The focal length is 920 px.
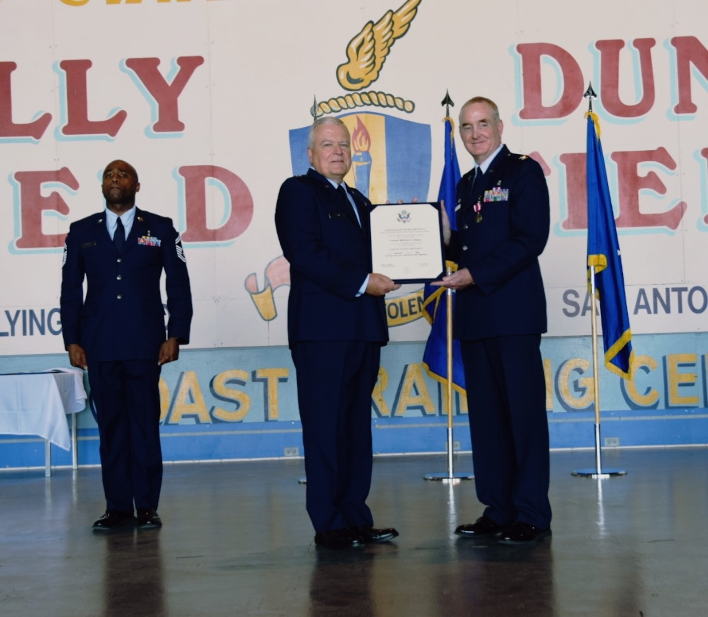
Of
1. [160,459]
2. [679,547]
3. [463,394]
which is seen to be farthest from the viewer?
[463,394]

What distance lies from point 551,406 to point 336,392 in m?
3.66

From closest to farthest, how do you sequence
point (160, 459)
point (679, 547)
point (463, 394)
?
point (679, 547)
point (160, 459)
point (463, 394)

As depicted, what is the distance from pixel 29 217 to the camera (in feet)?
22.1

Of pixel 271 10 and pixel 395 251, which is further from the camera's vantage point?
pixel 271 10

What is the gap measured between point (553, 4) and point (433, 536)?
4715mm

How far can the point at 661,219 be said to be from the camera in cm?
666

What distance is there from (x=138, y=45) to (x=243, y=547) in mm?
4618

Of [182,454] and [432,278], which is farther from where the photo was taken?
[182,454]

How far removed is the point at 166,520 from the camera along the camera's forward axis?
13.2 ft

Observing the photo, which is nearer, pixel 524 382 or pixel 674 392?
pixel 524 382

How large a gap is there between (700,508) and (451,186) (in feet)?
8.31

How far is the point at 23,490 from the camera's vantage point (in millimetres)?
5383

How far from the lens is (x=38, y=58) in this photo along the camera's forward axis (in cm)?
676

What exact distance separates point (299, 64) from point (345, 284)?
3.99m

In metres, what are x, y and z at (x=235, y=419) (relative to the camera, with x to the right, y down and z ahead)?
(-0.86, 0.80, 6.62)

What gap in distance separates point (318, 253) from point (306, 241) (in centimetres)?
7

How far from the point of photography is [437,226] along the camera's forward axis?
11.0ft

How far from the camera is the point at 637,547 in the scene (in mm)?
3029

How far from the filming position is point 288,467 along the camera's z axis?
6.08 metres

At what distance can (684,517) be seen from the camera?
3.63 metres

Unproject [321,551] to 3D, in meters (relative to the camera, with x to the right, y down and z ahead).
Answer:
(-0.11, 0.83, 3.13)

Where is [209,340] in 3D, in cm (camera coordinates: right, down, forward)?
(-105, 23, 665)
